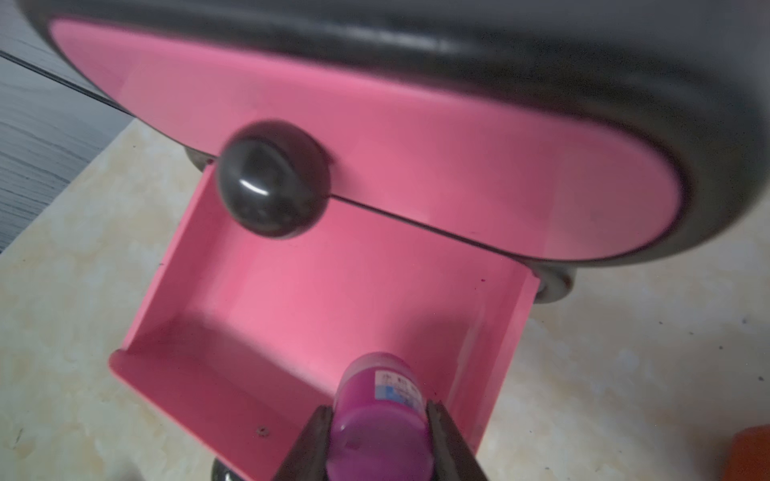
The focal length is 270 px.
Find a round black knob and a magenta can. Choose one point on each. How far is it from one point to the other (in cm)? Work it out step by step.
Round black knob: at (274, 182), depth ≈ 6.5 cm
Magenta can: at (381, 448), depth ≈ 7.2 cm
Gap across the image ≈ 6.9 cm
Depth gap = 7.2 - 6.5 = 0.7 cm
Distance = √(gap across the image² + depth gap²) = √(6.9² + 0.7²) = 6.9 cm
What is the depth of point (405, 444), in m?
0.073
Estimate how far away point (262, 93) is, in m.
0.065
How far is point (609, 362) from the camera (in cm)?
18.2
